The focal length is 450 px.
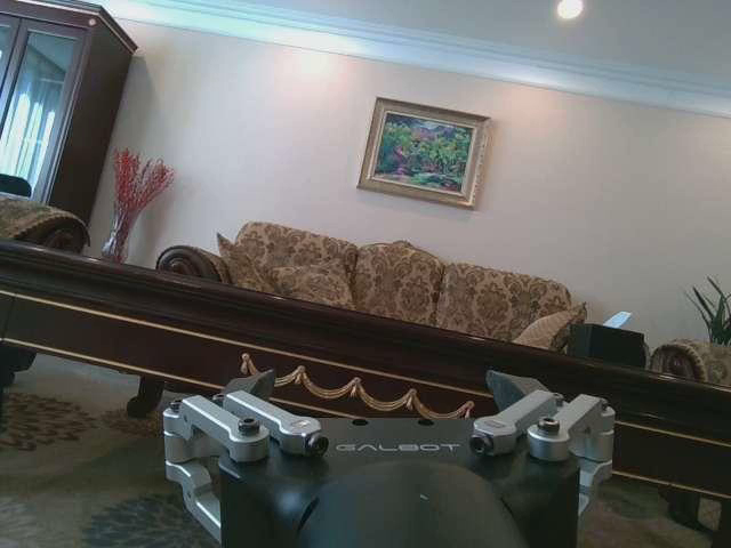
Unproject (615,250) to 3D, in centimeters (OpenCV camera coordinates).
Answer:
(168.1, -17.6, 292.8)

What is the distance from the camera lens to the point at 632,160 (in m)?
2.986

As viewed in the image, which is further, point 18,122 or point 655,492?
point 18,122

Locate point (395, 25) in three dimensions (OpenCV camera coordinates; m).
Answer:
(0.250, -1.757, 3.100)

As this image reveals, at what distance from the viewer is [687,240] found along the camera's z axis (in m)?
2.913

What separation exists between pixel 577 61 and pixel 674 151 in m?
0.894

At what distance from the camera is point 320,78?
314.8 centimetres

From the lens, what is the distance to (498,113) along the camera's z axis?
120.55 inches

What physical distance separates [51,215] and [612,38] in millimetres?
3225

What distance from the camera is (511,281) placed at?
2635mm

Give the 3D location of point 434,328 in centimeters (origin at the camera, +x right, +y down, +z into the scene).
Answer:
(13.7, 9.4, 82.4)

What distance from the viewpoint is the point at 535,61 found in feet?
10.110

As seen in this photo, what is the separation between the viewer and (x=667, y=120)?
3005 mm

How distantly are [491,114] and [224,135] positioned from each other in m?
1.863

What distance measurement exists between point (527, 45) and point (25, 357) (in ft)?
10.883

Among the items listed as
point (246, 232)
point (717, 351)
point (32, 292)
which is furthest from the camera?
point (246, 232)

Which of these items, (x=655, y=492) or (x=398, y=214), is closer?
(x=655, y=492)

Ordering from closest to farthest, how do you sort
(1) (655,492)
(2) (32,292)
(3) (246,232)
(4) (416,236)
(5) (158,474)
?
(2) (32,292) → (5) (158,474) → (1) (655,492) → (3) (246,232) → (4) (416,236)

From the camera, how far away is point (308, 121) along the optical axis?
122.80 inches

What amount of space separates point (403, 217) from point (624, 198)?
147.4cm

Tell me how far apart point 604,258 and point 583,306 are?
3.209 ft

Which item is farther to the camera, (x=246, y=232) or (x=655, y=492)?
(x=246, y=232)

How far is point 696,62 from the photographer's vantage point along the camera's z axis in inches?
111.99
